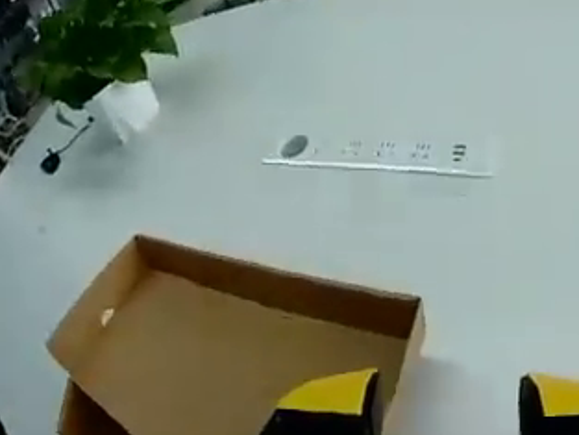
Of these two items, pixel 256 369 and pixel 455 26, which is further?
pixel 455 26

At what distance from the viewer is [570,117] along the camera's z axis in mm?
348

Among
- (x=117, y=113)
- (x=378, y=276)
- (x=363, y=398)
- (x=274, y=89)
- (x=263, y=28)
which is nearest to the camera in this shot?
(x=363, y=398)

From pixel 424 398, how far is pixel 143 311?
263mm

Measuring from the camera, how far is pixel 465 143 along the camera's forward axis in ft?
1.278

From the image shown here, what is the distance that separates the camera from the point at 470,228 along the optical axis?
326 millimetres

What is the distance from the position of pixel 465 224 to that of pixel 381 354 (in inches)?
6.12

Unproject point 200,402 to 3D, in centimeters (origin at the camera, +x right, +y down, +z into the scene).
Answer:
(-7.8, 13.6, 27.1)

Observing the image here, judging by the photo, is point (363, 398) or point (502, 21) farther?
point (502, 21)

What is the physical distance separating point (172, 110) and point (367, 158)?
490 millimetres

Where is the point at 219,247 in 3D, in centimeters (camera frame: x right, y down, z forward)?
(-8.4, 3.4, 45.5)

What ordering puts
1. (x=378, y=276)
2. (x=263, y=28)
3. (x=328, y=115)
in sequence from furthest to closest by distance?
(x=263, y=28) → (x=328, y=115) → (x=378, y=276)

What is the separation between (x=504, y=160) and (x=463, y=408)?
0.832 ft

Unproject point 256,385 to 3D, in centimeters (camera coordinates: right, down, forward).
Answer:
(-3.2, 11.9, 26.7)

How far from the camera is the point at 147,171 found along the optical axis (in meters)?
0.652

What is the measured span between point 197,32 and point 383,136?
898mm

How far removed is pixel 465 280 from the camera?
300mm

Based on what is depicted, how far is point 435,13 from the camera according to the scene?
2.002 ft

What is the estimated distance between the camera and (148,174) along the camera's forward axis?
2.102 ft

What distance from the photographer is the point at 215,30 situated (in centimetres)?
102.1

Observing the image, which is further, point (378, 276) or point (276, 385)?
point (378, 276)

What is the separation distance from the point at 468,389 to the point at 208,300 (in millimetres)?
227

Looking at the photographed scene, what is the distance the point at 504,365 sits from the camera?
24.4 cm
